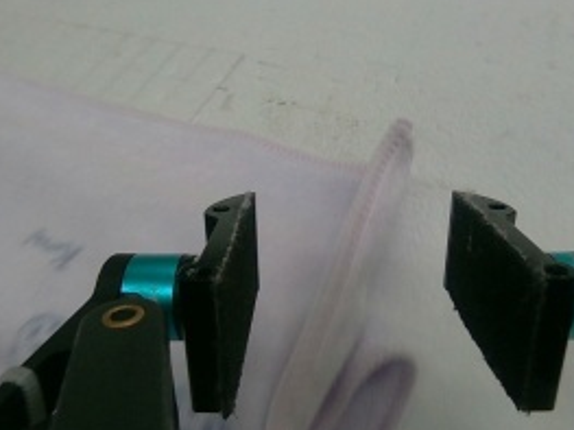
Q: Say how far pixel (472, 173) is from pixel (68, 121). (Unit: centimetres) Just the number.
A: 18.4
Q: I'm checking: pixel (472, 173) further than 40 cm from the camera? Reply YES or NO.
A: NO
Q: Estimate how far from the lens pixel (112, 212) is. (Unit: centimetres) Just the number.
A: 19.0
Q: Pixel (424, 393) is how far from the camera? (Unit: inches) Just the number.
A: 5.0
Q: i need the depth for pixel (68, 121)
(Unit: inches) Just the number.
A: 9.1
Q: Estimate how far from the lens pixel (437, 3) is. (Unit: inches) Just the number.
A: 8.7
